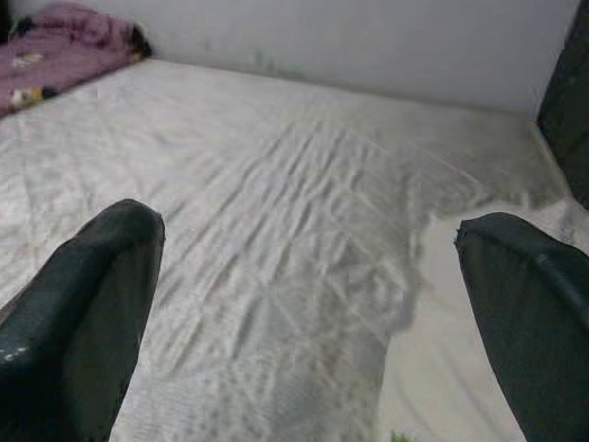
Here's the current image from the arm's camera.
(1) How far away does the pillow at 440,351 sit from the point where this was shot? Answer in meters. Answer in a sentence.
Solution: Looking through the camera, the pillow at 440,351 is about 0.43 m away.
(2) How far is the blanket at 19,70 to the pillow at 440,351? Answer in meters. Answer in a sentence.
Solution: The vector from the blanket at 19,70 to the pillow at 440,351 has a length of 1.38 m.
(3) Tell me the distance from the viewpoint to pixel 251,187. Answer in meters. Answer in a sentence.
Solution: The z-distance from the camera to pixel 251,187 is 0.88 m.
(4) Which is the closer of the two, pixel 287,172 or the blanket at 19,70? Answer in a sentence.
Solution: Looking at pixel 287,172 and the blanket at 19,70, the camera sits closer to pixel 287,172.
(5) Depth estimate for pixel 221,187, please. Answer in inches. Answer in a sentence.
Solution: From the viewpoint of this photo, pixel 221,187 is 34 in away.
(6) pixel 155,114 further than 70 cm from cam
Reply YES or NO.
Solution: YES
